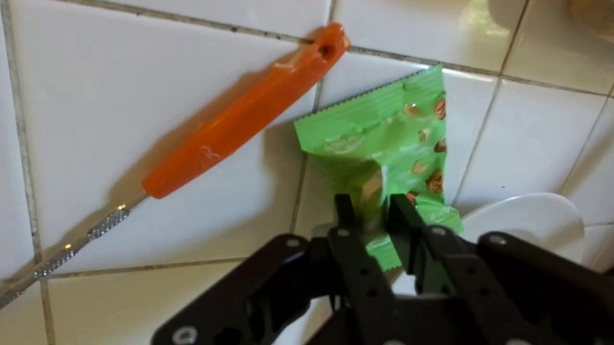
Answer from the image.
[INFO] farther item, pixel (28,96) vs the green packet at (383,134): green packet at (383,134)
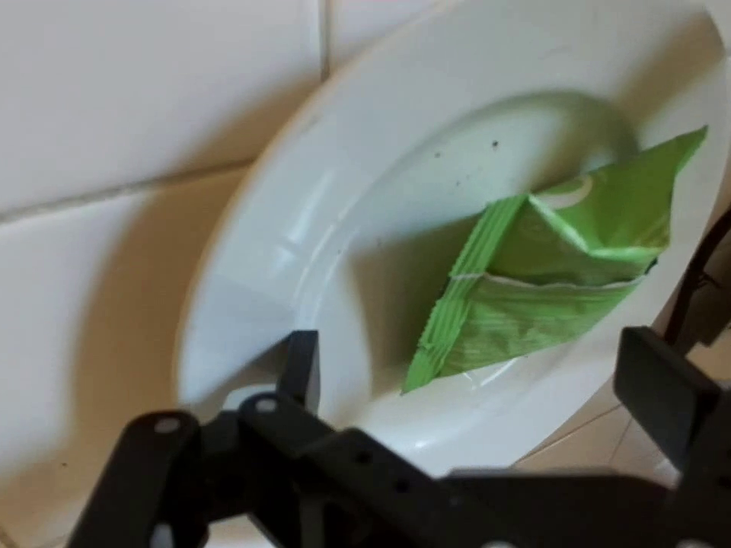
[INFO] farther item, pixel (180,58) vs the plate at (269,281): plate at (269,281)
